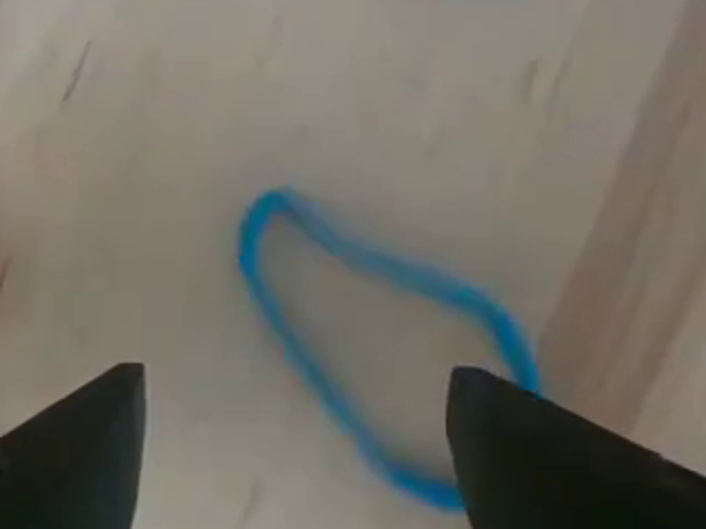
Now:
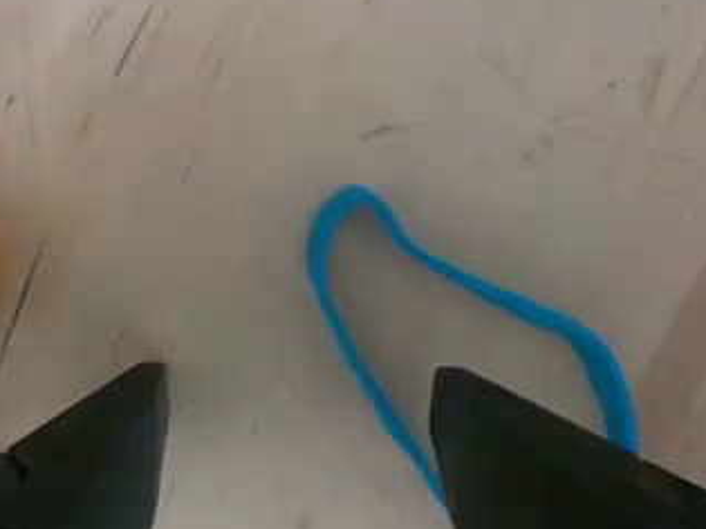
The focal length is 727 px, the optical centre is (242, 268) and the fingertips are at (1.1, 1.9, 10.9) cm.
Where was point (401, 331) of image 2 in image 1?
[324, 312]
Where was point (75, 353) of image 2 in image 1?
[44, 352]
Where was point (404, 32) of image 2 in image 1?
[309, 55]
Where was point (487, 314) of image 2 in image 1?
[402, 295]
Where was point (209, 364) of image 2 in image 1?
[162, 359]
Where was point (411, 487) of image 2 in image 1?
[351, 455]
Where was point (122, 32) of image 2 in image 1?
[65, 69]
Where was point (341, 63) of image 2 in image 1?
[256, 82]
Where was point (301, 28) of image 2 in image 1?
[219, 57]
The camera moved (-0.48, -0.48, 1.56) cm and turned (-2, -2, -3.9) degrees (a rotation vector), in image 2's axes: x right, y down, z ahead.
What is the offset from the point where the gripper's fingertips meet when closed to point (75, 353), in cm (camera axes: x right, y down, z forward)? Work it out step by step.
Same point in image 1: (44, 352)
Lens distortion: small
Corrected for the turn = (44, 352) rotated by (2, 2, 3.9) degrees = (67, 313)
Shift in y = 313 − 353 = -40 px
Pixels from centre = 313 − 268 = 45 px
Depth = (focal length × move down − pixels from centre × move ahead) / shift = (727 × (-0.48) − 45 × 1.56) / (-40) = (-348.96 − 70.2) / (-40) = -419.16 / (-40) = 10.5 cm
Right of the camera = (x − centre x) × depth / focal length = (75 − 242) × 10.5 / 727 = -2.4 cm
Down from the camera = (y − centre y) × depth / focal length = (353 − 268) × 10.5 / 727 = 1.2 cm
Offset = (right, down, depth) − fingertips = (-2.4, 1.2, 10.5) − (1.1, 1.9, 10.9) = (-3.5, -0.7, -0.4) cm
Between the fingers? maybe
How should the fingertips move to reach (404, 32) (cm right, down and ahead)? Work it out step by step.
Same point in image 1: (309, 55)
Lens distortion: small
Corrected for the turn = (309, 55) rotated by (2, 2, 3.9) degrees = (351, 32)
Shift in x = 351 − 404 = -53 px
Pixels from centre = 351 − 242 = 109 px
Depth = (focal length × move right − pixels from centre × move ahead) / shift = (727 × (-0.48) − 109 × 1.56) / (-53) = (-348.96 − 170.04) / (-53) = -519 / (-53) = 9.8 cm
Right of the camera = (x − centre x) × depth / focal length = (404 − 242) × 9.8 / 727 = 2.2 cm
Down from the camera = (y − centre y) × depth / focal length = (32 − 268) × 9.8 / 727 = -3.2 cm
Offset = (right, down, depth) − fingertips = (2.2, -3.2, 9.8) − (1.1, 1.9, 10.9) = (1.1, -5.1, -1.1) cm
Between the fingers? no
